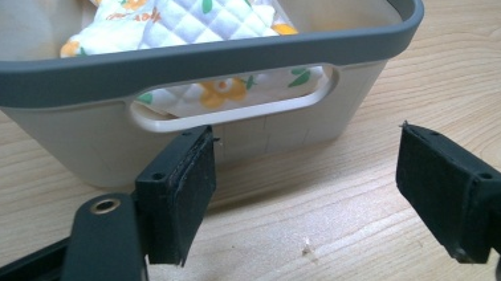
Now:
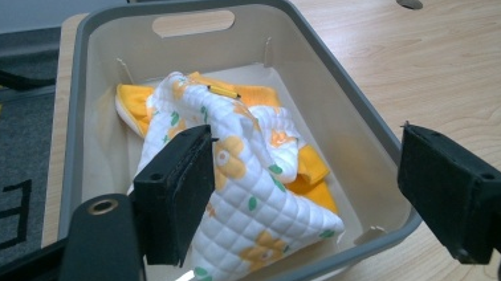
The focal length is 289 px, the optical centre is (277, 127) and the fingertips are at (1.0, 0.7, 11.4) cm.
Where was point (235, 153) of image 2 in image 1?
out of view
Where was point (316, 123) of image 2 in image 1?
[297, 7]
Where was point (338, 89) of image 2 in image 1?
out of view
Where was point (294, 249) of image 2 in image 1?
[261, 89]
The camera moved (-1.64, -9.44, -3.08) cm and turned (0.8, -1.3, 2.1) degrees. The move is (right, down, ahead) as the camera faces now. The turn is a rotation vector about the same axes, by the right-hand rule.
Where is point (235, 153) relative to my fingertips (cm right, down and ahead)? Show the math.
Match in image 1: out of view, so can't triangulate
Estimated depth ≈ 16.4 cm
Right of the camera = (x − centre x) × depth / focal length = (235 − 277) × 16.4 / 289 = -2.4 cm
Down from the camera = (y − centre y) × depth / focal length = (153 − 127) × 16.4 / 289 = 1.5 cm
From the fingertips = (right, down, depth) − fingertips = (-2.4, 1.5, 16.4) − (1.0, 0.7, 11.4) = (-3.4, 0.8, 5.0) cm
Between the fingers? no
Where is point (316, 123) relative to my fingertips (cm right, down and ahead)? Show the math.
Match in image 1: (297, 7)
Lens distortion: small
Corrected for the turn = (297, 7) rotated by (-0.8, 1.3, -2.1) degrees = (299, 11)
Shift in y = 11 − 123 = -112 px
Pixels from centre = 11 − 127 = -116 px
Depth = (focal length × move down − pixels from centre × move ahead) / shift = (289 × (-9.44) − (-116) × (-3.08)) / (-112) = (-2728.16 − 357.28) / (-112) = -3085.44 / (-112) = 27.5 cm
Right of the camera = (x − centre x) × depth / focal length = (316 − 277) × 27.5 / 289 = 3.7 cm
Down from the camera = (y − centre y) × depth / focal length = (123 − 127) × 27.5 / 289 = -0.4 cm
From the fingertips = (right, down, depth) − fingertips = (3.7, -0.4, 27.5) − (1.0, 0.7, 11.4) = (2.7, -1.1, 16.1) cm
Between the fingers? no
